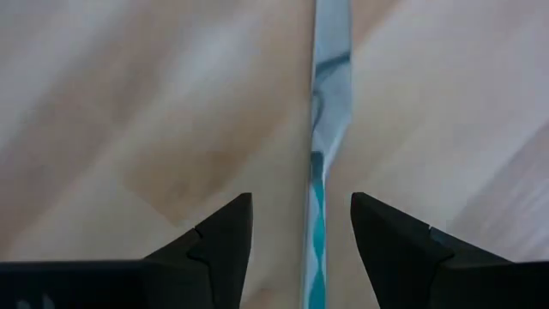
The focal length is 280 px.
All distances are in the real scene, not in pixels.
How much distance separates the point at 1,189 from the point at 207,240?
0.341ft

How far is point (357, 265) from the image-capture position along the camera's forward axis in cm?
13.1

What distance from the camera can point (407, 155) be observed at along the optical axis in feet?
0.418

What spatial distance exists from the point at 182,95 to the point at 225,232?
66 mm

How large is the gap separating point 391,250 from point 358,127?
0.061 m

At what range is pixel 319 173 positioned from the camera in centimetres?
12.4

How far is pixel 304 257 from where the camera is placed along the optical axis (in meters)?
0.128

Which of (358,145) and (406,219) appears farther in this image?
(358,145)

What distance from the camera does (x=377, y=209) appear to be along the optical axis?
0.088 metres

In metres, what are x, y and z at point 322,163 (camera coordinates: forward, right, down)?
(0.123, 0.020, 0.003)

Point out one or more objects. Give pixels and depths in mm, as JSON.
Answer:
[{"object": "teal-handled knife", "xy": [328, 147], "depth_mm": 123}]

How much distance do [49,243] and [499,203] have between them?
20.6 centimetres

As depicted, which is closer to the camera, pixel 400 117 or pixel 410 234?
pixel 410 234

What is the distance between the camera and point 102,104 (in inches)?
4.38

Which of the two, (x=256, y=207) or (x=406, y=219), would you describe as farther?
(x=256, y=207)

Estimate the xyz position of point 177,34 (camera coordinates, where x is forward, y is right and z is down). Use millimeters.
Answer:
(111, -40, -49)

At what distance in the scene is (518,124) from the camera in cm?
13.1

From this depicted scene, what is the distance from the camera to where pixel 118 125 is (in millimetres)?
113
